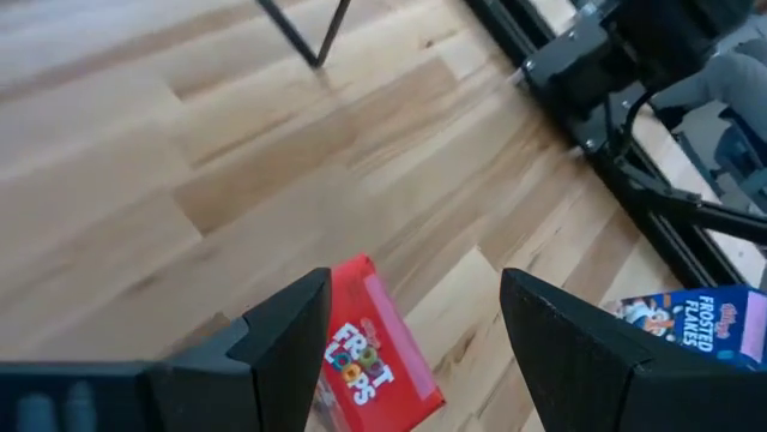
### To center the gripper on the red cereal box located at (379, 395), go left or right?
left

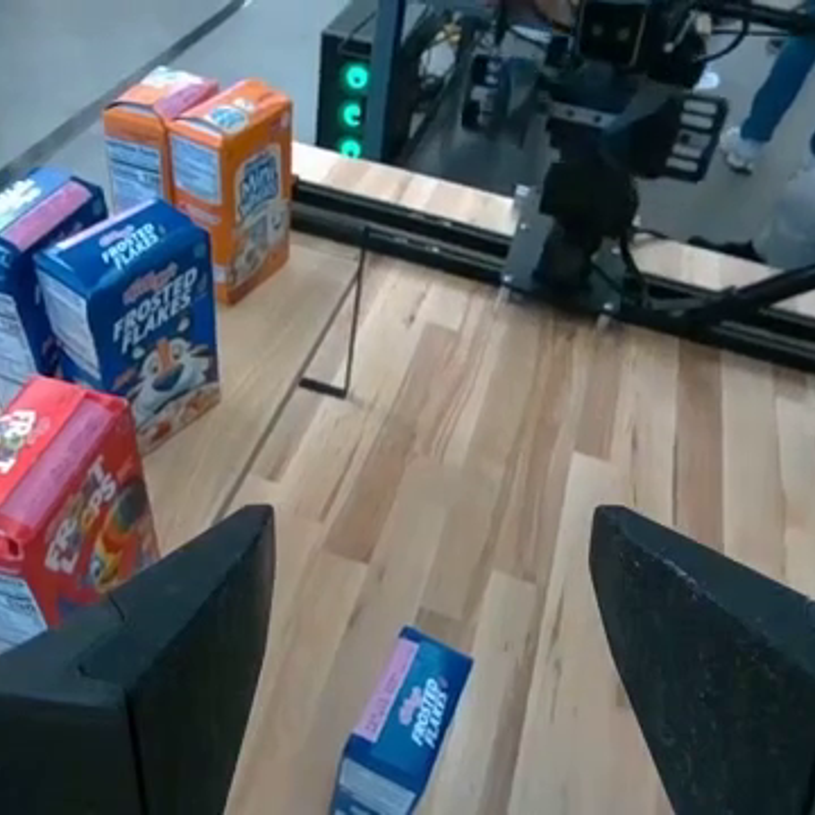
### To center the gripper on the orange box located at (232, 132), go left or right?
left

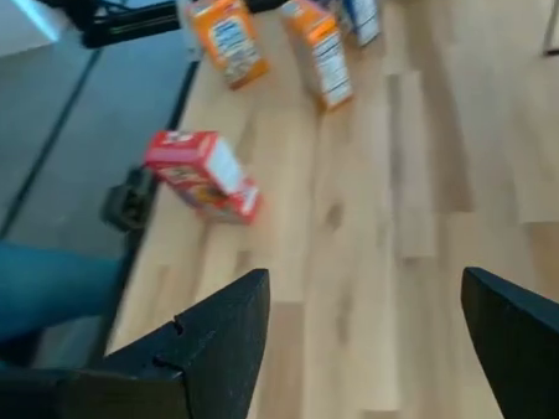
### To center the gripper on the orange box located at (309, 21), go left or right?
left

